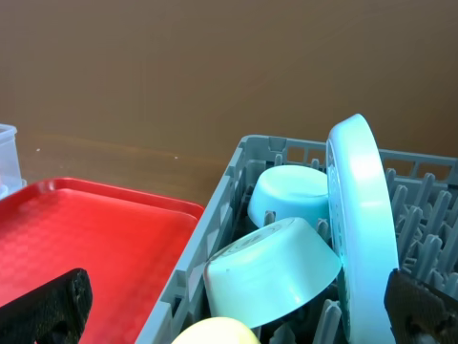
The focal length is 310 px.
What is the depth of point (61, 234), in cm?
39.7
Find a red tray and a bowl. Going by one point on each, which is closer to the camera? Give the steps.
Red tray: pixel (72, 224), depth: about 41.7 cm
Bowl: pixel (276, 268), depth: about 21.1 cm
Comparison: 21.1 < 41.7
Closer to the camera: bowl
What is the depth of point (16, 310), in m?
0.066
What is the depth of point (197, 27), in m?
0.562
